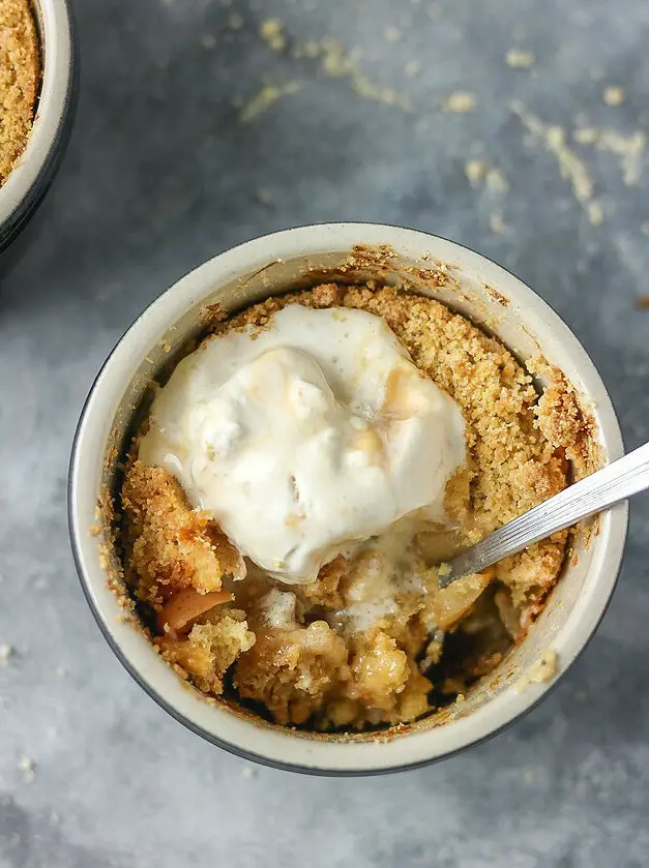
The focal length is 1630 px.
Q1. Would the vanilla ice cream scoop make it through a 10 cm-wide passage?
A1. Yes

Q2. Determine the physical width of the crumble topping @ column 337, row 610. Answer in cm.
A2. 9

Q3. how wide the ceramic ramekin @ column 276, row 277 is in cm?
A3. 10

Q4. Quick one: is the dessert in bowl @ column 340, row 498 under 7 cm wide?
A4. No

